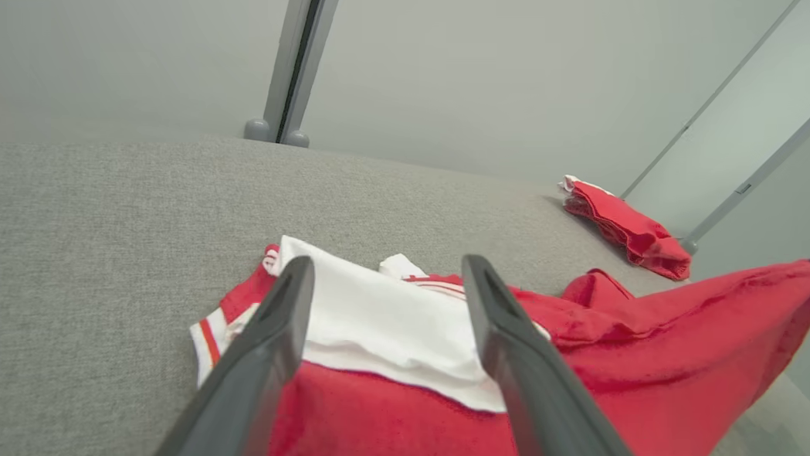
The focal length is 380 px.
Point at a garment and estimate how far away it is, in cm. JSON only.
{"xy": [655, 252], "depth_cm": 43.2}
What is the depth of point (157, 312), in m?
0.17
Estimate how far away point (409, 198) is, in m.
0.35
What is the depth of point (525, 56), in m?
0.69
